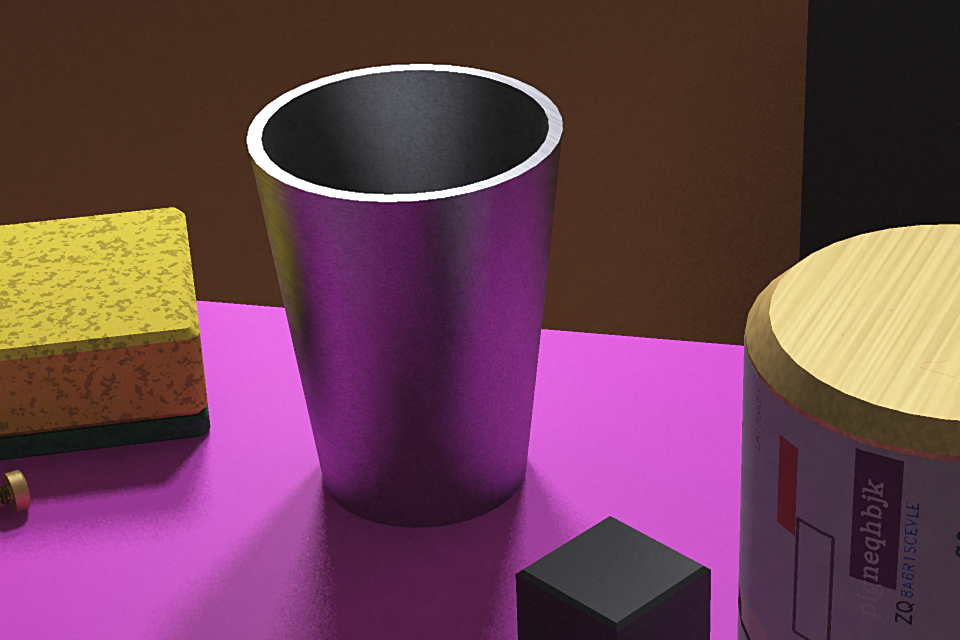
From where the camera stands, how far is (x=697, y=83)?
2.266 m

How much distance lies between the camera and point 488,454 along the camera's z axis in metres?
0.536

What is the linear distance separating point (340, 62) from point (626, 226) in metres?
0.449

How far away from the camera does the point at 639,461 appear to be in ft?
1.845

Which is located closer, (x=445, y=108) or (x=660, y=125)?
(x=445, y=108)

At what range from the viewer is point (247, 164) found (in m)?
2.149

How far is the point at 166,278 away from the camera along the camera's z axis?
58.6 cm

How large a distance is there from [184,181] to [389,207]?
1656 millimetres

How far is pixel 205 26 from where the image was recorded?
7.972 ft

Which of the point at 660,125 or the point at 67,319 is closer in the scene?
the point at 67,319

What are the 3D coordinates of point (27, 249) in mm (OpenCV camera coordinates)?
(-115, -18, 602)

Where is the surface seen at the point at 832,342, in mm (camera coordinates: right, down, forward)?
(58, 4, 393)

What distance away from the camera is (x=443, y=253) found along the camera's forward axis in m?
0.498

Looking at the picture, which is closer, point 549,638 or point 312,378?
point 549,638

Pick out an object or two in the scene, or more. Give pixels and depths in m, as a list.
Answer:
- cup [413,278]: 0.500 m

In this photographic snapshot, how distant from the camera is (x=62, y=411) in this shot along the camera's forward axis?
568 millimetres

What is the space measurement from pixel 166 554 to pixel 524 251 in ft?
0.355

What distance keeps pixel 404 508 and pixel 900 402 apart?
186 millimetres
